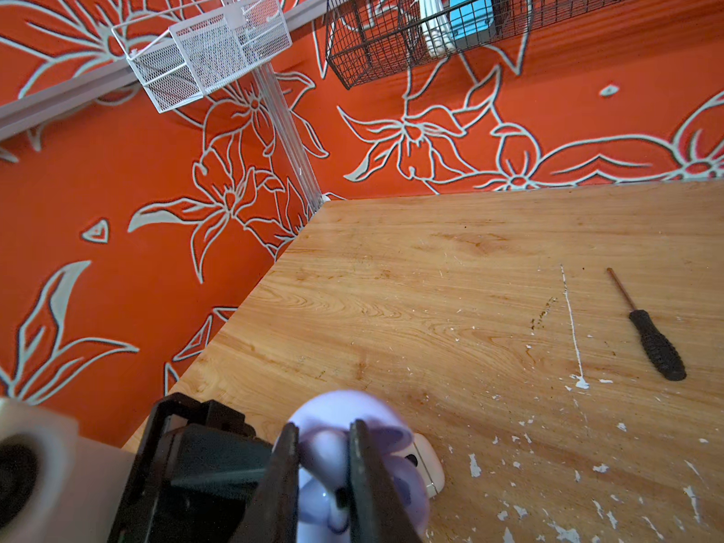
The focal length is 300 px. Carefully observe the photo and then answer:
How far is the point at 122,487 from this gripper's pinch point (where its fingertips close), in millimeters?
97

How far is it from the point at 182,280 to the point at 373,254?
0.386m

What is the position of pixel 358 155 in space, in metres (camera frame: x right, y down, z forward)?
(-0.014, -0.269, 0.750)

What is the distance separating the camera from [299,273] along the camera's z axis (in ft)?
2.108

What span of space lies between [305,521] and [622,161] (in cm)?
68.9

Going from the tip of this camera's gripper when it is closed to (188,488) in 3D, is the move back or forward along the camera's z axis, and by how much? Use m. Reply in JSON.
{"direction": "forward", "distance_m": 0.020}

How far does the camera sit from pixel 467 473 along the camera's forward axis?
12.57 inches

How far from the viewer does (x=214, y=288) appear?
2.093 ft

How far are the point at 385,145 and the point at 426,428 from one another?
558 millimetres

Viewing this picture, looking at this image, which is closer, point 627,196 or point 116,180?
point 116,180

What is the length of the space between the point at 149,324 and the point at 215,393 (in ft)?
0.617

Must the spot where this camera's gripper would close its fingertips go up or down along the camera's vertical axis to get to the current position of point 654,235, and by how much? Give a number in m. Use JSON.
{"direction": "up", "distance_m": 0.094}

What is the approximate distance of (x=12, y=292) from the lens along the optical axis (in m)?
0.364

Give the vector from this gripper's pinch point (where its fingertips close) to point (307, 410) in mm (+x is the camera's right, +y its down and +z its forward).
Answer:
(-6, -3, 9)

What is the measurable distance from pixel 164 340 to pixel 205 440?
539 mm

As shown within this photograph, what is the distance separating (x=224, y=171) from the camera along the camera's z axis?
0.639m

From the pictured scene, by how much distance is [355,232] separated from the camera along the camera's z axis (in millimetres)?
694

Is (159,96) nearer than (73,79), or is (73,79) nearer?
(73,79)

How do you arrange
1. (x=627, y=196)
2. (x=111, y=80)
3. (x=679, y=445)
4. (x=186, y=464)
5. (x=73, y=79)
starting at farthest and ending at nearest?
1. (x=627, y=196)
2. (x=111, y=80)
3. (x=73, y=79)
4. (x=679, y=445)
5. (x=186, y=464)

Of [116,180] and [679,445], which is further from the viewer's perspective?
[116,180]

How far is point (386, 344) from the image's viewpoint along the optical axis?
45.3 cm

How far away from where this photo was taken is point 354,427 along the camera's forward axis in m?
0.089

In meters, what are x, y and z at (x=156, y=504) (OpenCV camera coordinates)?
(-0.077, 0.081, 0.107)

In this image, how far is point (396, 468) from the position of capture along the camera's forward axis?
102 mm

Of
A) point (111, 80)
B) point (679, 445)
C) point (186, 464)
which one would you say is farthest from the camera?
point (111, 80)

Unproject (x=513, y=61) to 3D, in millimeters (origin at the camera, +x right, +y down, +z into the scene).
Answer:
(244, -322, 522)

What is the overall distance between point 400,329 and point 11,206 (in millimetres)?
566
